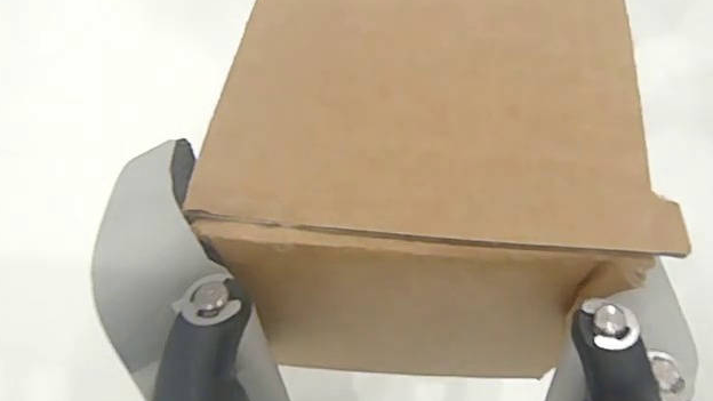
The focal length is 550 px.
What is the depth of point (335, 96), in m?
0.10
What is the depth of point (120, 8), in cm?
27.1
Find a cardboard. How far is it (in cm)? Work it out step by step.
Location: (421, 166)
Edges: (207, 136), (647, 167)
Span in the image = sqrt((647 - 207)^2 + (167 - 136)^2) = 441 px
Actual span: about 7.7 cm
Depth = focal length * actual span / span in the image = 550 * 7.7 / 441 = 9.6 cm
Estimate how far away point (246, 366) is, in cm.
8.7
